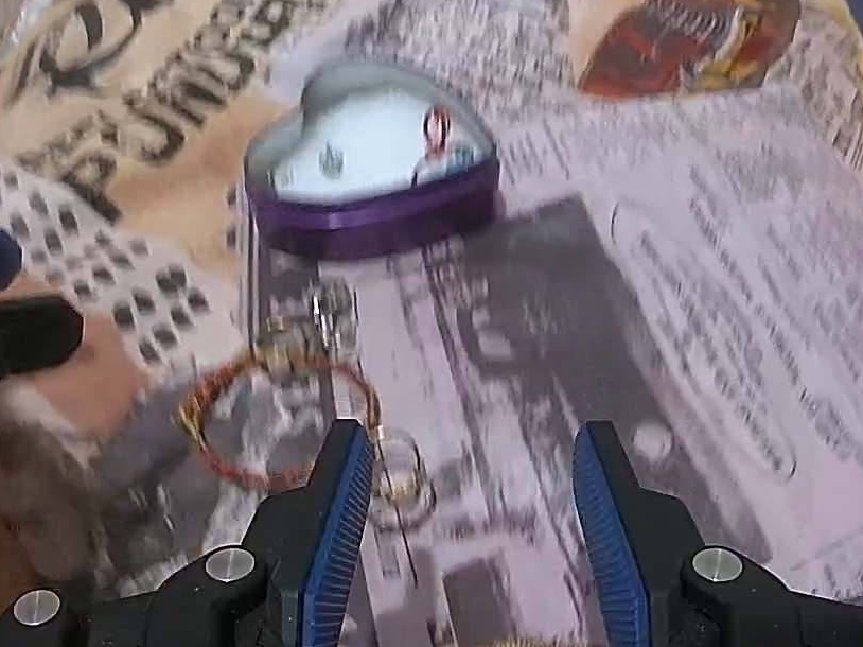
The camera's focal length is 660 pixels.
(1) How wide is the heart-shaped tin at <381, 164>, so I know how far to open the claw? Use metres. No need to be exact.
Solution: 0.10
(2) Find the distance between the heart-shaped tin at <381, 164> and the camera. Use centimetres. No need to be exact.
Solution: 26
